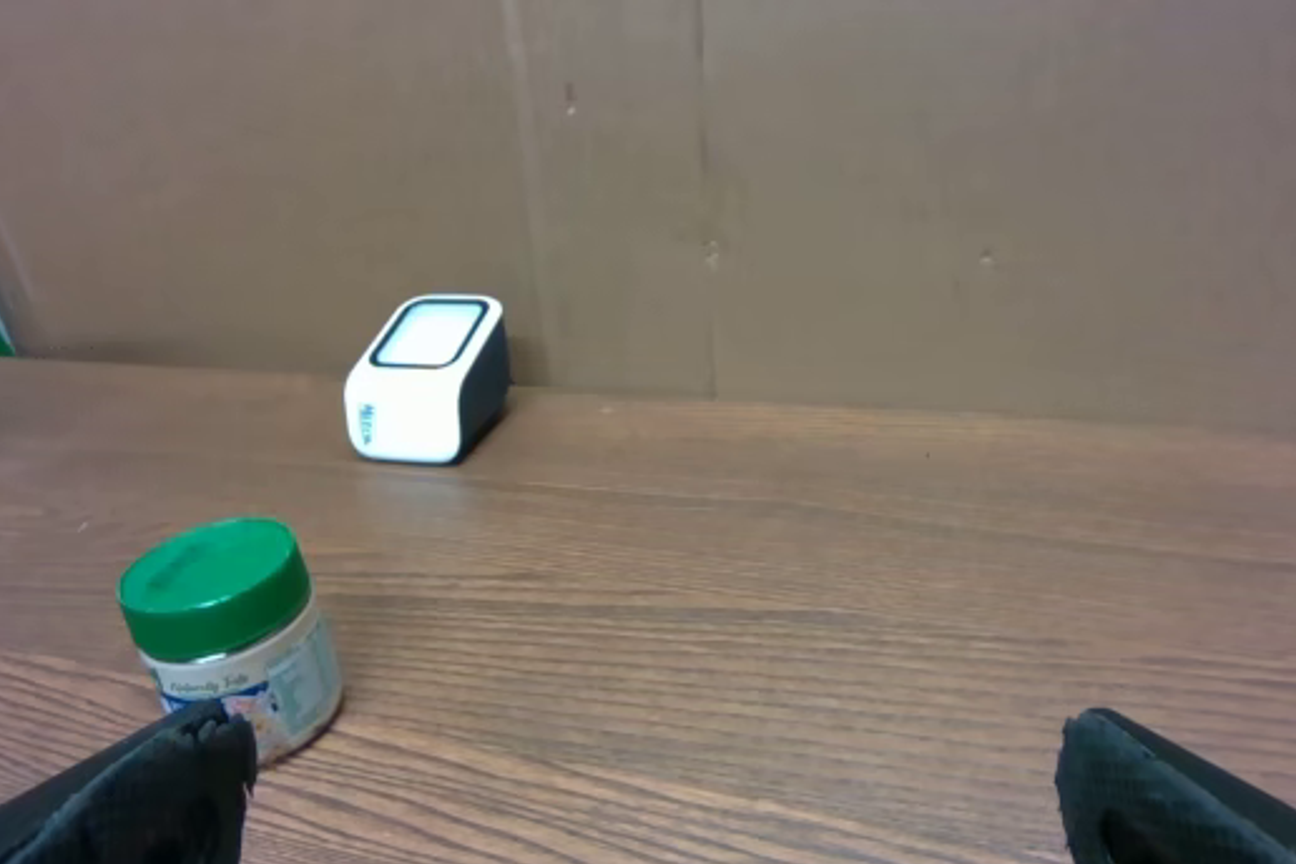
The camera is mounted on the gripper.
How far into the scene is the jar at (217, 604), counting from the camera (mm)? 297
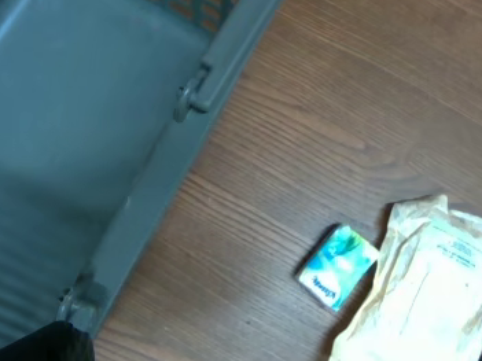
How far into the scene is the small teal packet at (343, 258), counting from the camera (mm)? 440
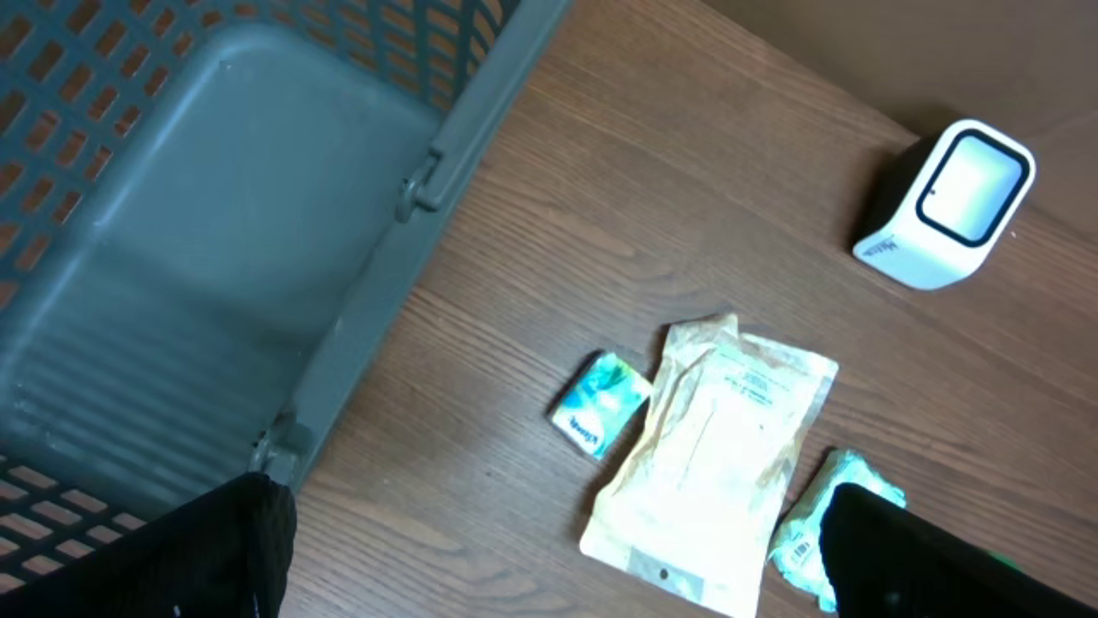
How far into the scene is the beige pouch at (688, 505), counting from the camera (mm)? 436
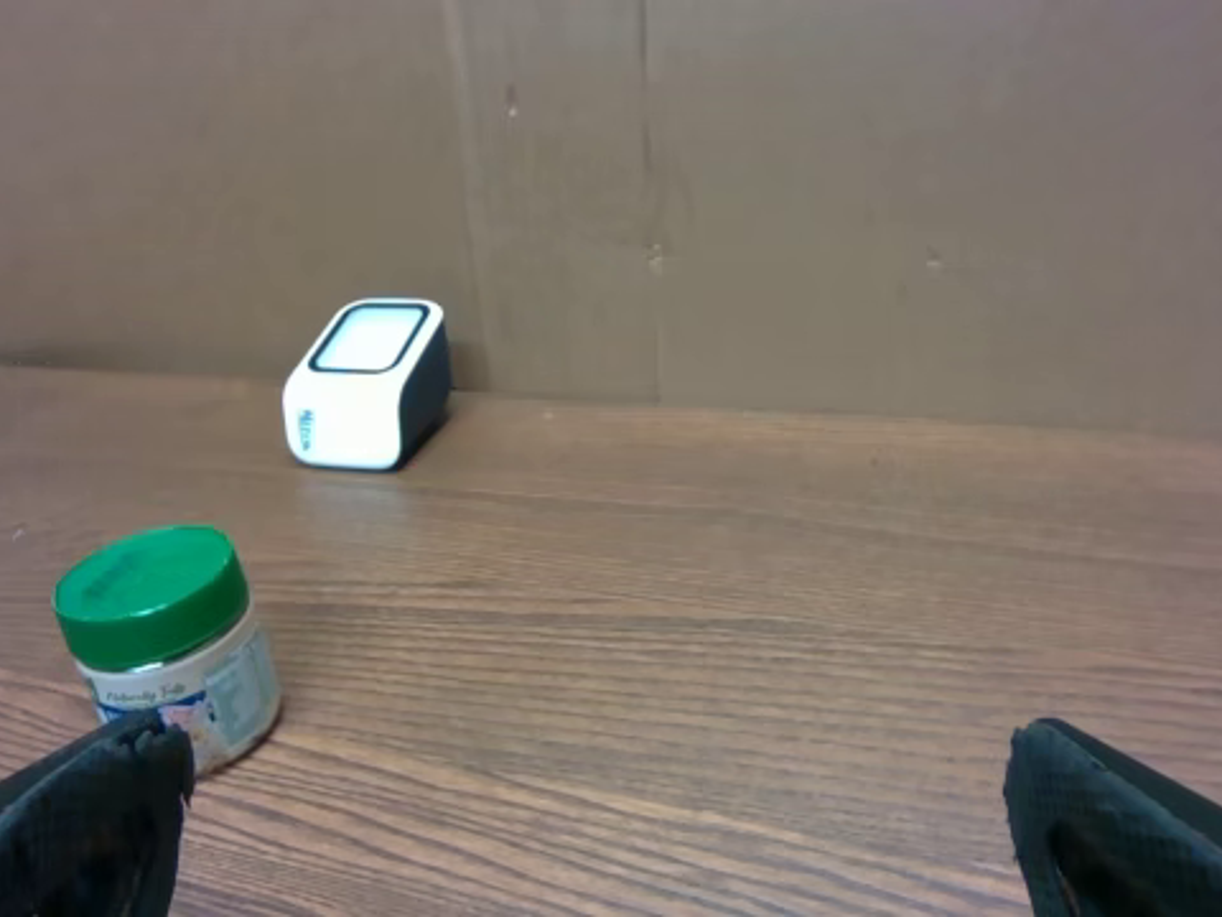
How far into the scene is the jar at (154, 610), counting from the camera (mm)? 298
